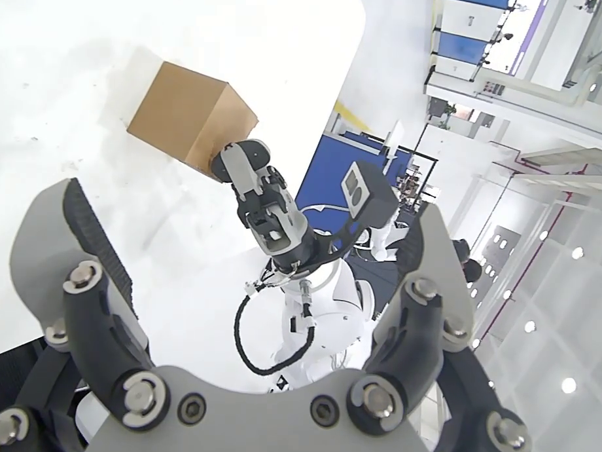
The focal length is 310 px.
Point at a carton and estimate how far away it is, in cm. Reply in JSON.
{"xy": [179, 112], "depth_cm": 28.8}
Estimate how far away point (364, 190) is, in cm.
27.6
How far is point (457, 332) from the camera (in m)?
0.07
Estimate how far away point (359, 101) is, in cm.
365.0
